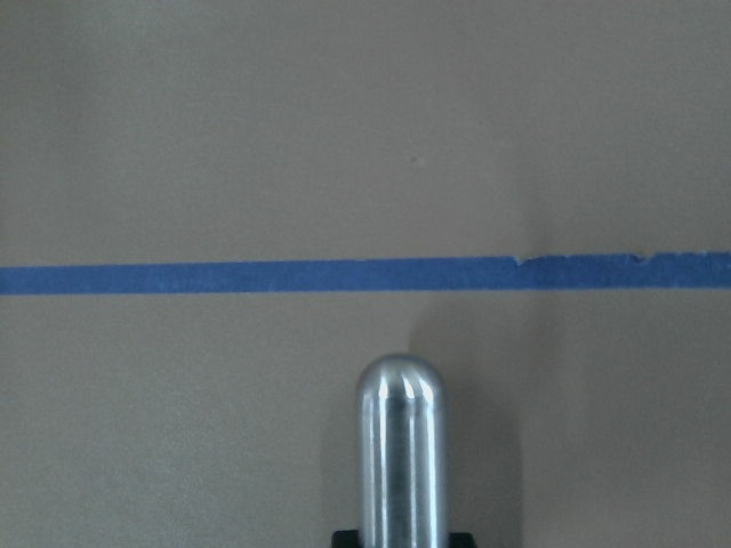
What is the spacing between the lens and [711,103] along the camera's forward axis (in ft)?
0.46

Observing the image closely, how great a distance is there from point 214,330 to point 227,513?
6.2 cm

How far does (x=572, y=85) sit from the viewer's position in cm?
14.7

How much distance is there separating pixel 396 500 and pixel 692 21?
0.15 metres

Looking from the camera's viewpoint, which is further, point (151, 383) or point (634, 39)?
point (151, 383)

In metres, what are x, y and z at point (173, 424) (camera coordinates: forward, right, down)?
(0.180, -0.066, 0.050)

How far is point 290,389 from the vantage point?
171mm

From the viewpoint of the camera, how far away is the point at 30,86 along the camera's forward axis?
0.18m

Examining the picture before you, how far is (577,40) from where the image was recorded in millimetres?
146

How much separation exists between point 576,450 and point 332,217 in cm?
9.9

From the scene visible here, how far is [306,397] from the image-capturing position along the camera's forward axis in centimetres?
17.0

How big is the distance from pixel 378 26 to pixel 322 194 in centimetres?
5.2

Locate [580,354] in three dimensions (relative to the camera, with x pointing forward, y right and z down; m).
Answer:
(0.152, 0.061, 0.022)

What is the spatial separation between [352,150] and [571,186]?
6.4 centimetres

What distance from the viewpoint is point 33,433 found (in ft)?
0.63

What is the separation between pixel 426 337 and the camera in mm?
160

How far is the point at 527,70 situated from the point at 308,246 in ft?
0.27

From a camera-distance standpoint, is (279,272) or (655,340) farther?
(279,272)

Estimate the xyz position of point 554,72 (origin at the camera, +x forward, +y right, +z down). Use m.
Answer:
(0.147, 0.052, -0.057)

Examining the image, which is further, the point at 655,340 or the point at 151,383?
the point at 151,383

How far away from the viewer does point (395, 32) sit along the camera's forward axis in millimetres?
155
